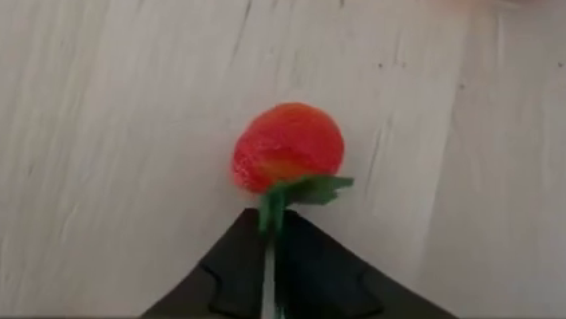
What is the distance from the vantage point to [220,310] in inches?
2.35

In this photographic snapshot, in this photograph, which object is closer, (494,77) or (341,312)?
(341,312)

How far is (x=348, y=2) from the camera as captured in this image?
0.367 ft

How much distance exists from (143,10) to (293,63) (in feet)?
0.131

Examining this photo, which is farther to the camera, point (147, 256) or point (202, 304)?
point (147, 256)

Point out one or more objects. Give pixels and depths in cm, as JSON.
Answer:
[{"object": "small red strawberry", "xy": [289, 146], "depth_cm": 9.5}]

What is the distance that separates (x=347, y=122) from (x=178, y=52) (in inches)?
1.79

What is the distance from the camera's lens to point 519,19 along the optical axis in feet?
0.386

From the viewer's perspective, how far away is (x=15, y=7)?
0.101 m

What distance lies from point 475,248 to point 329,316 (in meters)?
0.060

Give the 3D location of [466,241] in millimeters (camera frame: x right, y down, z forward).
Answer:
(45, 20, 114)

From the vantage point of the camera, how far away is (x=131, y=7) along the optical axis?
0.343ft

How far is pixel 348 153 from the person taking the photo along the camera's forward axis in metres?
0.110

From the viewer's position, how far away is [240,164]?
0.323ft

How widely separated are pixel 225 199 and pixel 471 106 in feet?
0.217

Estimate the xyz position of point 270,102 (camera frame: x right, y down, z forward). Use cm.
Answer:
(-0.3, -1.4, 10.8)

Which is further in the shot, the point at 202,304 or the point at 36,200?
the point at 36,200

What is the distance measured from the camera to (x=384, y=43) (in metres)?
0.113
